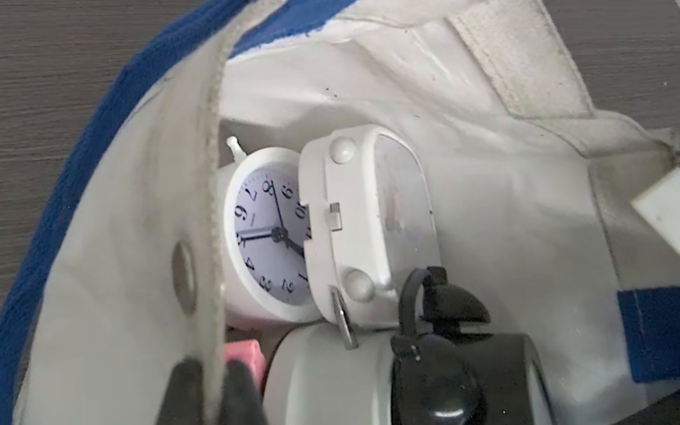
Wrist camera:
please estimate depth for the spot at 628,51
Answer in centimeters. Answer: 65.6cm
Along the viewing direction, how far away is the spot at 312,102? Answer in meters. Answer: 0.281m
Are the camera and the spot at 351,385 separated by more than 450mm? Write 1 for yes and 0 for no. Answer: 0
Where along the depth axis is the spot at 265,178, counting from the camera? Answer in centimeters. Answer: 25.8cm
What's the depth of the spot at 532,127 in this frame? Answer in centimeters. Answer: 30.8cm
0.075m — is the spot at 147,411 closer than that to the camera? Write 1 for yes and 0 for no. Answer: 0
